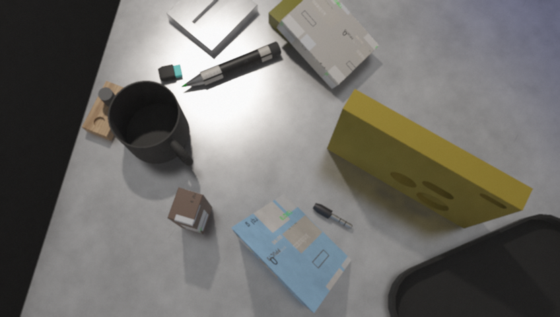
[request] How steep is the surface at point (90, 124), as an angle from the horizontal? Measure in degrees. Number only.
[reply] 1
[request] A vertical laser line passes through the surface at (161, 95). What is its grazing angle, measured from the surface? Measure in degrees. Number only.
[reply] 0
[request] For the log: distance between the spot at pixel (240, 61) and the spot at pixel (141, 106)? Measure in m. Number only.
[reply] 0.142
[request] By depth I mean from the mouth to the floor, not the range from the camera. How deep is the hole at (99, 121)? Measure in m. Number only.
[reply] 0.004
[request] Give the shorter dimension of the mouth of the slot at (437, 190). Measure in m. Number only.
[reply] 0.021
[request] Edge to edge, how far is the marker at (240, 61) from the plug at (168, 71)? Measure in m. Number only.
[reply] 0.013
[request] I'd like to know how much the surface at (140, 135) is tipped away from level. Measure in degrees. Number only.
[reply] 0
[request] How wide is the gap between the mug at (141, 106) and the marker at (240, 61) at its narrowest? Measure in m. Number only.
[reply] 0.025
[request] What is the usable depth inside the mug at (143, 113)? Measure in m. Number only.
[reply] 0.069
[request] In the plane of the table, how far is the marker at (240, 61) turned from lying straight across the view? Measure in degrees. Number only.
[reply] 24
